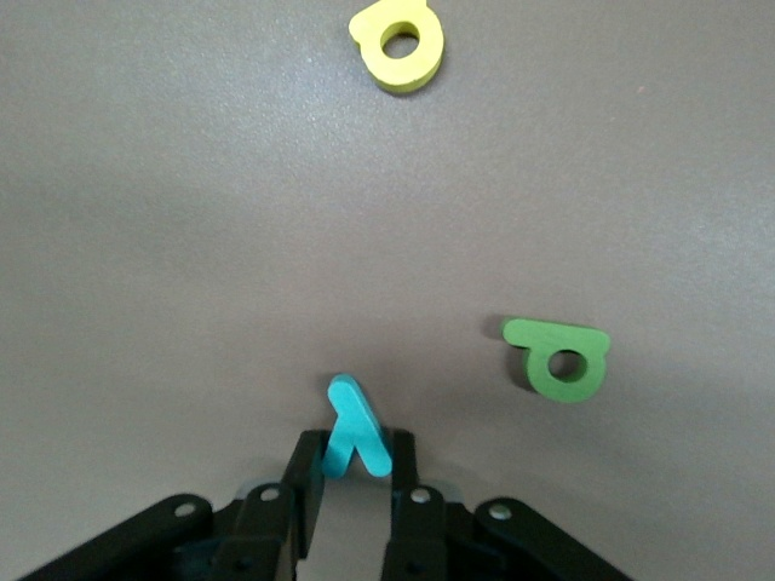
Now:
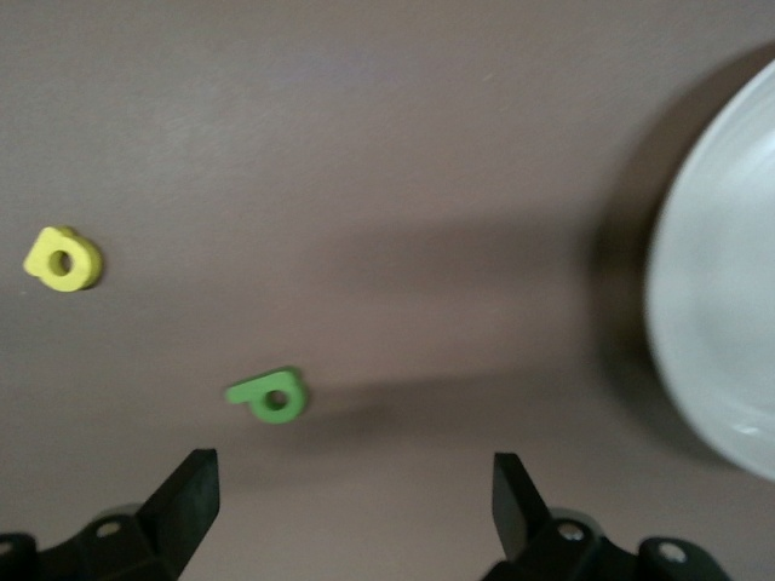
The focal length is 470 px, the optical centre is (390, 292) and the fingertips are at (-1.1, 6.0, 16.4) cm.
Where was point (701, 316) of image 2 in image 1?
out of view
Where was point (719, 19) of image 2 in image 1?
out of view
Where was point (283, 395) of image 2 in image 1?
[576, 362]
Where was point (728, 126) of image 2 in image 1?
out of view
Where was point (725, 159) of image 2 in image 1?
out of view
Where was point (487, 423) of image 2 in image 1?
out of view
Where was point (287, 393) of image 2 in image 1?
[585, 363]
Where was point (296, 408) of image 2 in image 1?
[588, 390]
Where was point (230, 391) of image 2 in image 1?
[515, 323]
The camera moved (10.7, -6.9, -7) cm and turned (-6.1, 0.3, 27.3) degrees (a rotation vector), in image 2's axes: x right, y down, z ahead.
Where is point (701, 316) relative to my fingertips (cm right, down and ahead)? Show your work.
Match in image 1: out of view, so can't triangulate
Depth by eye ≈ 20.3 cm
Right of the camera ≈ 13.6 cm
Down from the camera ≈ 1.1 cm
From the fingertips = (right, down, depth) - fingertips = (13.6, 1.1, 20.3) - (-1.1, 6.0, 16.4) = (14.7, -4.9, 3.9) cm
Between the fingers? no
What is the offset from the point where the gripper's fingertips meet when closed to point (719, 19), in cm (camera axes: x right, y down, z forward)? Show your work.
Match in image 1: out of view, so can't triangulate
Depth by eye ≈ 18.3 cm
Right of the camera ≈ 13.0 cm
Down from the camera ≈ -10.7 cm
From the fingertips = (right, down, depth) - fingertips = (13.0, -10.7, 18.3) - (-1.1, 6.0, 16.4) = (14.1, -16.7, 1.9) cm
Between the fingers? no
